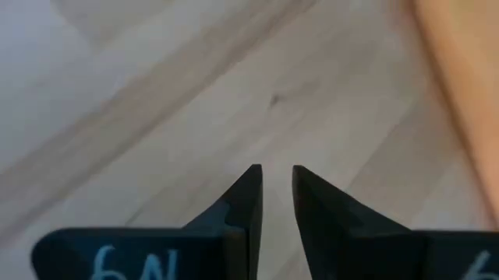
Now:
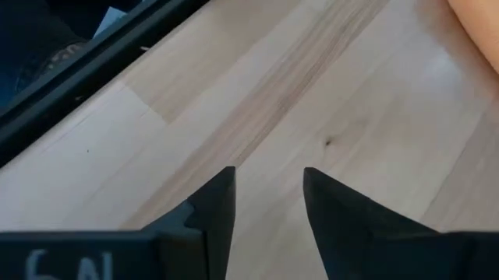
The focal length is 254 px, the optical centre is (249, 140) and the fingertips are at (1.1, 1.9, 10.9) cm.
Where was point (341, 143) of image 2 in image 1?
[287, 104]
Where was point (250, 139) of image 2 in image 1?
[195, 84]
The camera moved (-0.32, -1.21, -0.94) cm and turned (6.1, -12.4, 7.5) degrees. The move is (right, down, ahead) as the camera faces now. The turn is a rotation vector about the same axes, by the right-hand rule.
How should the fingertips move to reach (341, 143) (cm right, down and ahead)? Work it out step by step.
In image 1: (287, 104)
Lens distortion: small
Without the rotation = (287, 104) rotated by (-6.1, 12.4, -7.5) degrees = (342, 121)
Disparity in y = 121 - 143 = -22 px
Pixels from centre = 121 - 140 = -19 px
Depth = (focal length * move down - pixels from centre * move ahead) / disparity = (254 * (-1.21) - (-19) * (-0.94)) / (-22) = (-307.34 - 17.86) / (-22) = -325.2 / (-22) = 14.8 cm
Right of the camera = (x - centre x) * depth / focal length = (341 - 249) * 14.8 / 254 = 5.4 cm
Down from the camera = (y - centre y) * depth / focal length = (143 - 140) * 14.8 / 254 = 0.2 cm
Offset = (right, down, depth) - fingertips = (5.4, 0.2, 14.8) - (1.1, 1.9, 10.9) = (4.3, -1.7, 3.9) cm
Between the fingers? no
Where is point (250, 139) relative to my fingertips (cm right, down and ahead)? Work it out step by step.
In image 1: (195, 84)
Lens distortion: small
Without the rotation = (195, 84) rotated by (-6.1, 12.4, -7.5) degrees = (246, 116)
Disparity in y = 116 - 139 = -23 px
Pixels from centre = 116 - 140 = -24 px
Depth = (focal length * move down - pixels from centre * move ahead) / disparity = (254 * (-1.21) - (-24) * (-0.94)) / (-23) = (-307.34 - 22.56) / (-23) = -329.9 / (-23) = 14.3 cm
Right of the camera = (x - centre x) * depth / focal length = (250 - 249) * 14.3 / 254 = 0.1 cm
Down from the camera = (y - centre y) * depth / focal length = (139 - 140) * 14.3 / 254 = -0.1 cm
Offset = (right, down, depth) - fingertips = (0.1, -0.1, 14.3) - (1.1, 1.9, 10.9) = (-1.0, -2.0, 3.4) cm
Between the fingers? no
